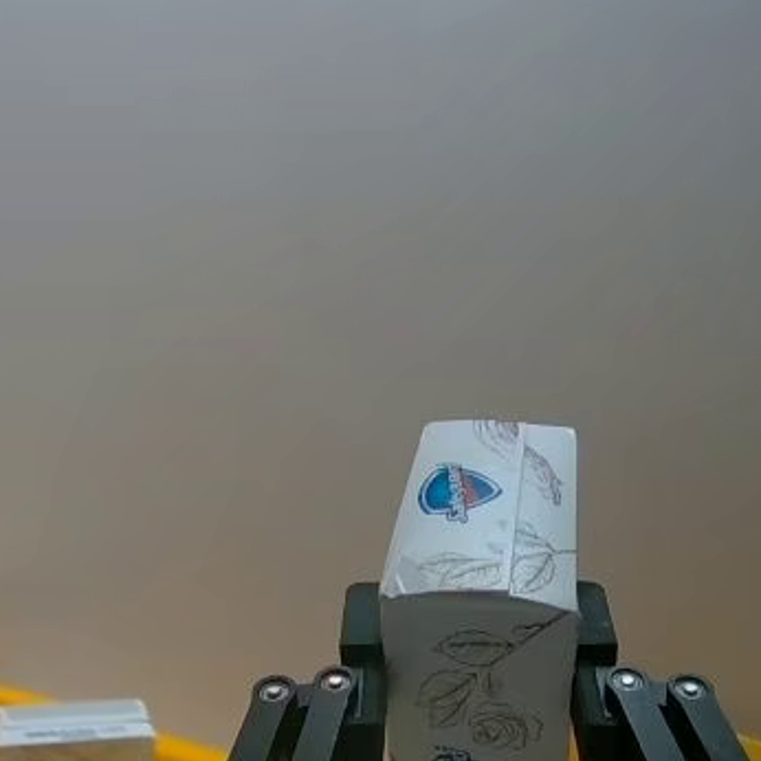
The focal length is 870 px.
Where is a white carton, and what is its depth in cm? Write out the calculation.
Pixel: (480, 564)
Opposite edges: (381, 609), (575, 609)
Size in the image = 575 - 381 = 194 px
Physical size: about 3.4 cm
Distance from the camera = focal length * physical size / size in the image = 870 * 3.4 / 194 = 15.2 cm
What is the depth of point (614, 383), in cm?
43.3
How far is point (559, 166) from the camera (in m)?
0.425
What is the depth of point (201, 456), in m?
0.482
